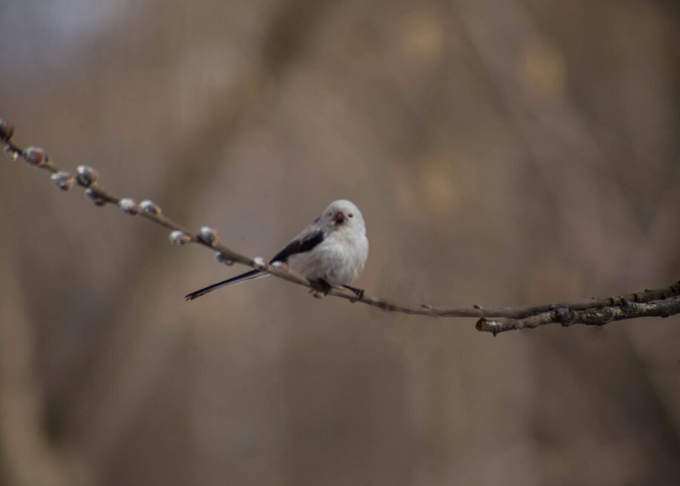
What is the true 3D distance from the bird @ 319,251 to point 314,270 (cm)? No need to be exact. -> 1 centimeter or so.
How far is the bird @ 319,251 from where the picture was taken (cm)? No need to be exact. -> Looks like 56 centimeters.
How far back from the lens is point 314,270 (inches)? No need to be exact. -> Estimated at 22 inches.
